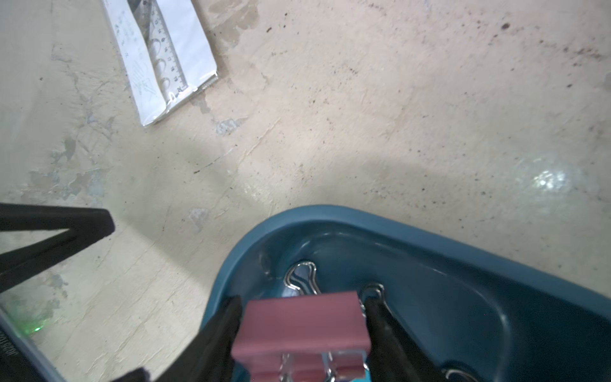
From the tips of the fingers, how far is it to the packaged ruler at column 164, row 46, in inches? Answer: 8.6
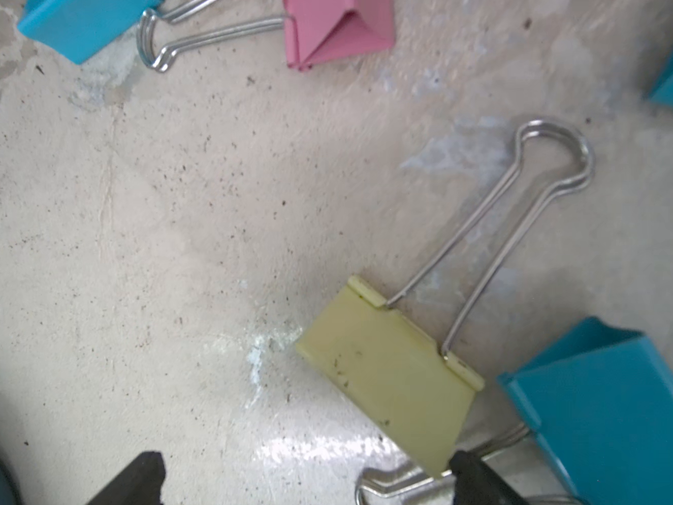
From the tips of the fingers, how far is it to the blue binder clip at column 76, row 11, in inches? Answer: 6.9
